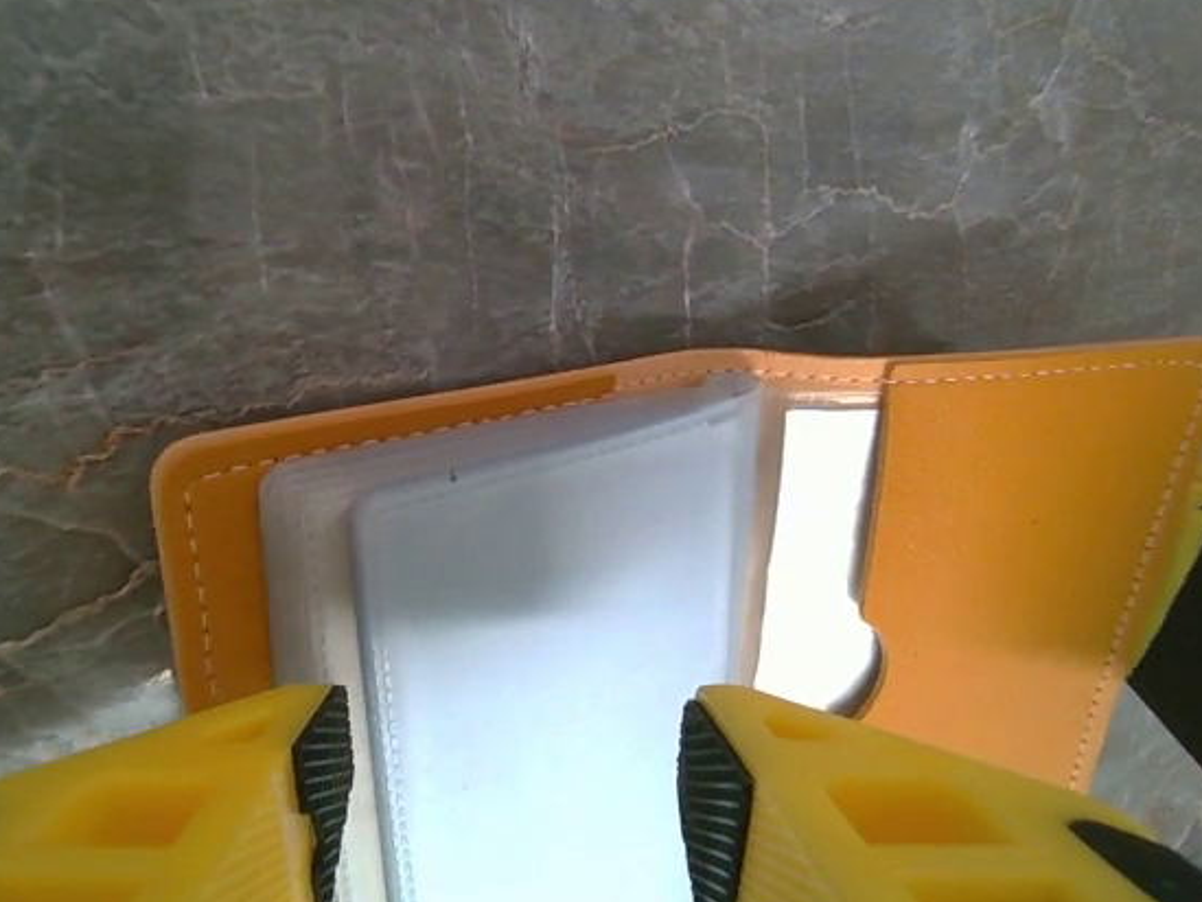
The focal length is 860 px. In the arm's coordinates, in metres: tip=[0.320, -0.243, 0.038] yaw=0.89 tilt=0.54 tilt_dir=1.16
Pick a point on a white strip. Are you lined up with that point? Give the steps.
White strip: pixel (817, 559)
Going straight down, the gripper lands at: (445, 645)
Offset right in the image ≈ 0.065 m
Offset up in the image ≈ -0.006 m (measured in the arm's xy plane; from this camera angle, the point appears above the landing spot)
Image right, in the arm's axes = (cos(yaw), sin(yaw)) = (cos(0.89), sin(0.89)) = (0.629, 0.777)
Image up, in the arm's axes = (-sin(yaw), cos(yaw)) = (-0.777, 0.629)
Move = offset right × image right + offset up × image up = 0.065 × (0.629, 0.777) + (-0.006) × (-0.777, 0.629) = (0.046, 0.047) m
Goal = tip + move = (0.320, -0.243) + (0.046, 0.047) = (0.366, -0.196) m
Distance to move = √(0.046² + 0.047²) = 0.066 m
Lined up (within 0.02 m)? 0.066 ≥ 0.02, so no
